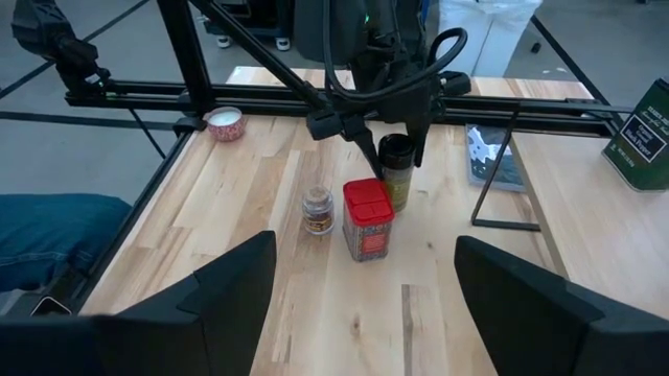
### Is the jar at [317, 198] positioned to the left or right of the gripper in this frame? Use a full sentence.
Relative to the gripper, the jar at [317, 198] is on the left.

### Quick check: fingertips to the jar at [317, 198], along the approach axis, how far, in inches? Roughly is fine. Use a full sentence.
The forward offset of the jar at [317, 198] from the gripper's fingertips along the gripper's axis is 11 in.

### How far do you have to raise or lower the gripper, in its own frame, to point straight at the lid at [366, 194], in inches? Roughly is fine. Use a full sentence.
The up/down move of the end effector in its own frame that lines it up with the lid at [366, 194] is 3 in down.

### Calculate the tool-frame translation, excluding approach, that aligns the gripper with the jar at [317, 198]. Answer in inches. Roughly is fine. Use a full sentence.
Aligning the claw with the jar at [317, 198] in the gripper frame takes 1 in left and 4 in down.

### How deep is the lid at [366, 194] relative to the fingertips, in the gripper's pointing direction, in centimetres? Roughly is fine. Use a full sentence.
Along the tool axis, the lid at [366, 194] sits beyond the tool tip by 27 cm.

